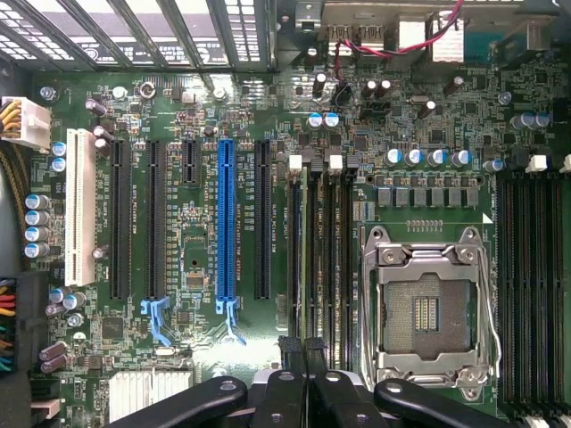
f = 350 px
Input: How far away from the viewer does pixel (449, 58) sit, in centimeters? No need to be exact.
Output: 18
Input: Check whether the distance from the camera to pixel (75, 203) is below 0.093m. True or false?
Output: false
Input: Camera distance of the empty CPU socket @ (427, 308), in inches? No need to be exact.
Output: 8
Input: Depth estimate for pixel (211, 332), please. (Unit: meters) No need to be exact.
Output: 0.21
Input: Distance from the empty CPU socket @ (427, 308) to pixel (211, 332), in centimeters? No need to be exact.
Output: 13
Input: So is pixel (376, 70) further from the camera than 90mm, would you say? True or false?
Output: true
